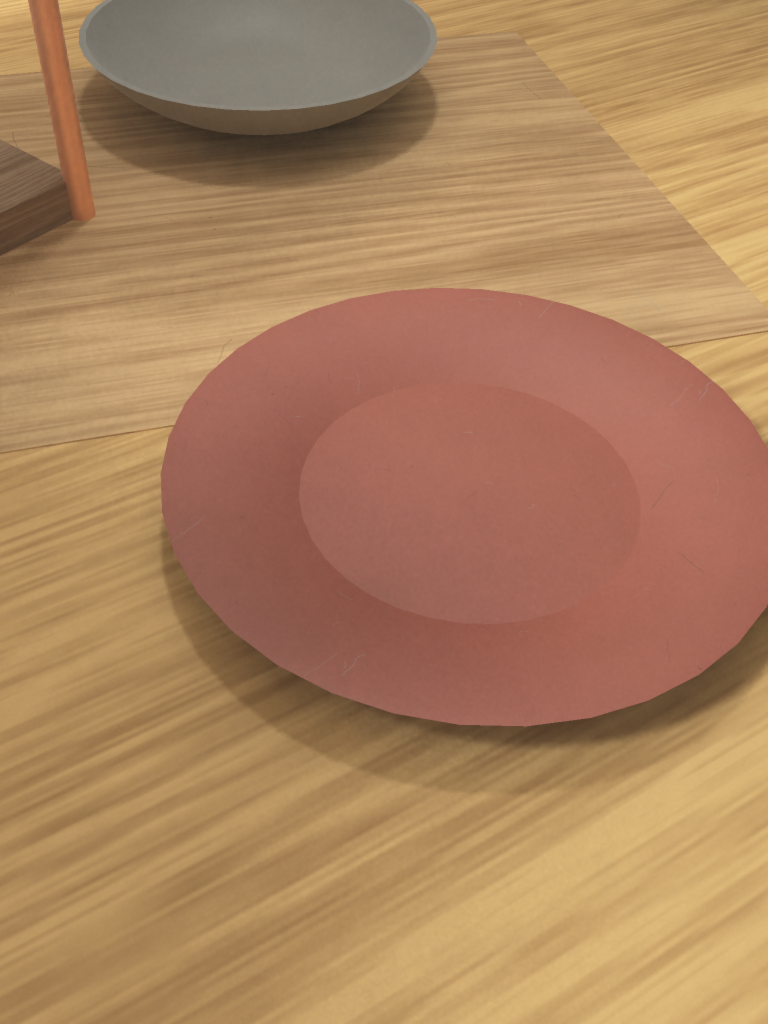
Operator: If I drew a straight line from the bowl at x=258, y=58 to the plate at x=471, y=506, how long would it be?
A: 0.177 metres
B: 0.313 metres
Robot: B: 0.313 metres
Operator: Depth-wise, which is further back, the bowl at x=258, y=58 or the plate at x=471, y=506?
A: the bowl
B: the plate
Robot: A: the bowl
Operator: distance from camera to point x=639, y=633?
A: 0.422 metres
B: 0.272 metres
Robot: B: 0.272 metres
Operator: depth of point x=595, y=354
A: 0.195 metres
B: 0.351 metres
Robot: B: 0.351 metres
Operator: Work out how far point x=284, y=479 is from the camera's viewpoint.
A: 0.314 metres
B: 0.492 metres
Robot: A: 0.314 metres
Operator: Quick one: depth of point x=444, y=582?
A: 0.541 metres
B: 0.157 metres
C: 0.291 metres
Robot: C: 0.291 metres
